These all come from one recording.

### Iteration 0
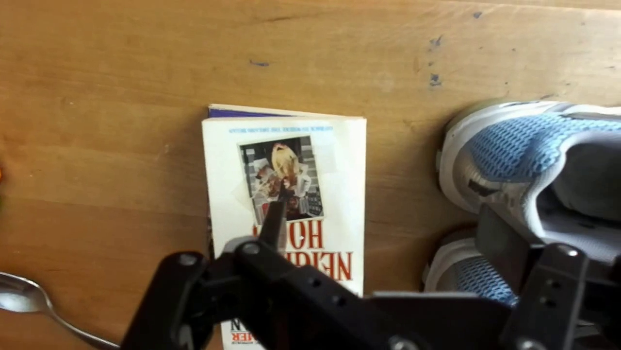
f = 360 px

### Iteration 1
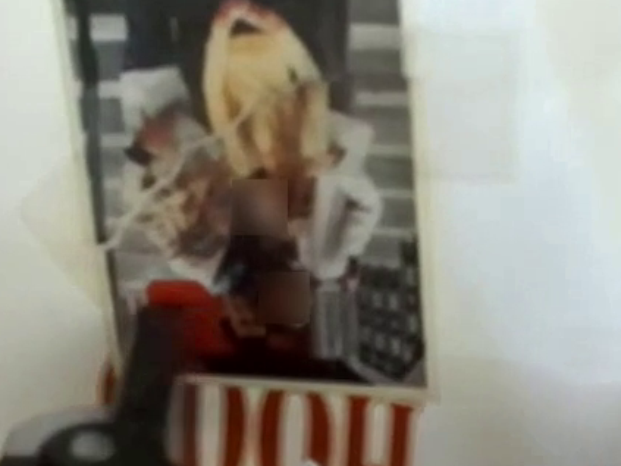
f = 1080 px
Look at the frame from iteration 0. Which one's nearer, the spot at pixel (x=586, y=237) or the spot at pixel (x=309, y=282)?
The spot at pixel (x=309, y=282).
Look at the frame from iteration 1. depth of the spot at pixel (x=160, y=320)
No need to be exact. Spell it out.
Fifteen centimetres.
